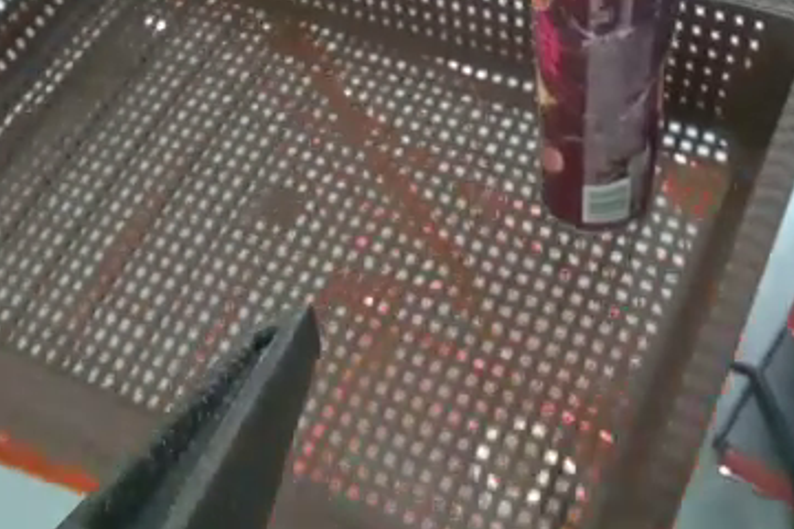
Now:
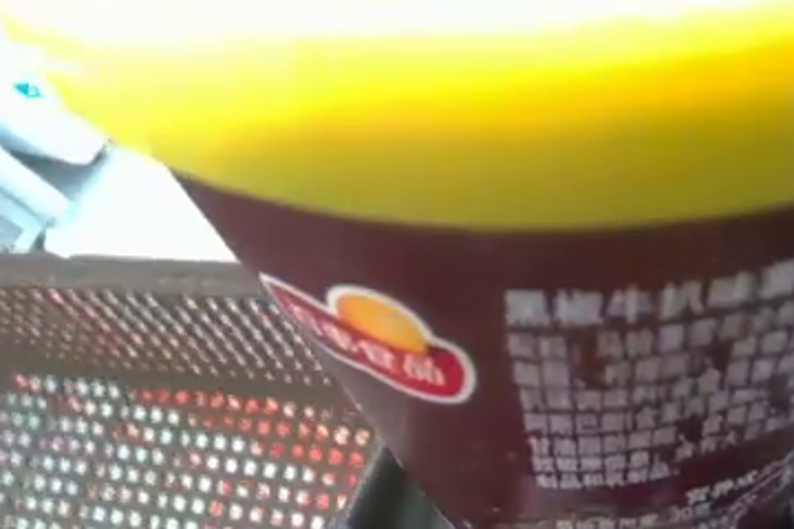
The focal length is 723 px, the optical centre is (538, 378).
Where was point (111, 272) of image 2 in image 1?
out of view
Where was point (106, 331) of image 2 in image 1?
out of view
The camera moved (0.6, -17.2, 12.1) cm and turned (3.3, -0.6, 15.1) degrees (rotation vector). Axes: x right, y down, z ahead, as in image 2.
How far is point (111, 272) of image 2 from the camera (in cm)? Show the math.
In image 1: out of view, so can't triangulate
Depth ≈ 32.2 cm
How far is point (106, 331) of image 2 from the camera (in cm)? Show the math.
In image 1: out of view, so can't triangulate
Depth ≈ 35.3 cm
